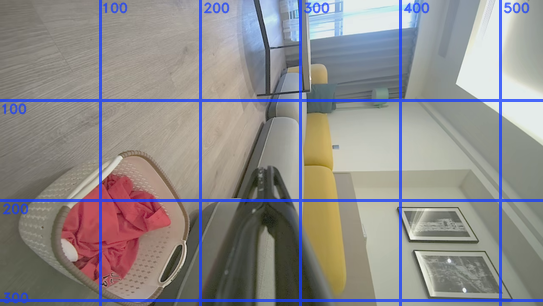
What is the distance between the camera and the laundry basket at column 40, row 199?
0.3 m
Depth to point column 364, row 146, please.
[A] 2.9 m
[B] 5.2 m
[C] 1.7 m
[A] 2.9 m
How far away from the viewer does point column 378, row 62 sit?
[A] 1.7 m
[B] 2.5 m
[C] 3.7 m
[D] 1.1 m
[C] 3.7 m
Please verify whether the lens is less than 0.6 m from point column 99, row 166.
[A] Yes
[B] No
[A] Yes
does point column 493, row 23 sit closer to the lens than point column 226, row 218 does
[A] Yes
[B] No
[B] No
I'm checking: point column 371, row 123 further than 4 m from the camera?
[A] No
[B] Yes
[A] No
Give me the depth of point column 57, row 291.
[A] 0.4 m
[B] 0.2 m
[A] 0.4 m
